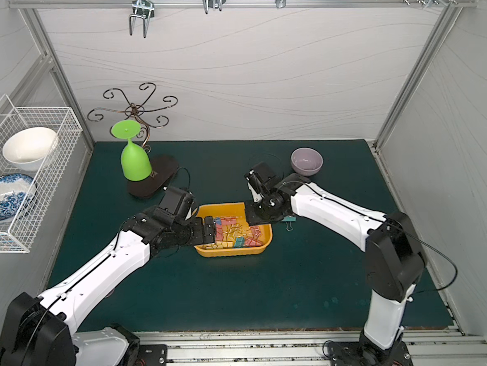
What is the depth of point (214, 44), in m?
0.95
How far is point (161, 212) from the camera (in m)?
0.63
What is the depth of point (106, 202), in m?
1.07
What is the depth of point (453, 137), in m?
0.89
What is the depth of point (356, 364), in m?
0.74
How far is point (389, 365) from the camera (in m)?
0.69
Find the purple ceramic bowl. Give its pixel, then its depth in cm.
(306, 161), 114.9 cm
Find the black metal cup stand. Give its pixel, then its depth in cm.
(163, 167), 113.9 cm
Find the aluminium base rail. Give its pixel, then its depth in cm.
(251, 359), 76.0 cm
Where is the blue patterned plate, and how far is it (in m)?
(0, 197), 0.659 m
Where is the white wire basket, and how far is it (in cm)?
(3, 185), 65.5 cm
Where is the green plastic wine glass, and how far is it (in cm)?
(136, 165), 87.0 cm
